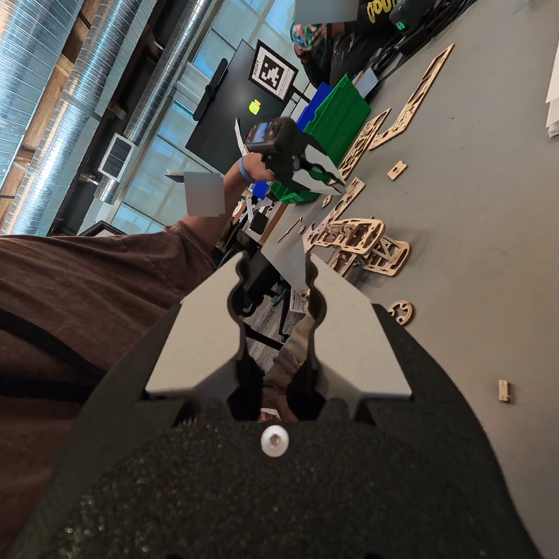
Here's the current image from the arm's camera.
Operator: Guess how far the surface at [261, 37] is from the lens. I need it in cm.
Robot: 458.9 centimetres.
Operator: Compute the norm of the vector from the surface at [83, 113] to the surface at [233, 152]. I need it in cm.
Robot: 182.0 centimetres.
Operator: the depth at the surface at [553, 38]? I need it in cm.
Robot: 22.0 centimetres.
Operator: Verify: the surface at [143, 275] has smaller depth from the camera than the surface at [294, 505].
Robot: No.
Operator: What depth would a depth sensor at the camera report for the surface at [233, 152]? I need it in cm.
Robot: 368.5 centimetres.
Operator: Camera distance of the surface at [83, 113]? I need it in cm.
Robot: 268.2 centimetres.
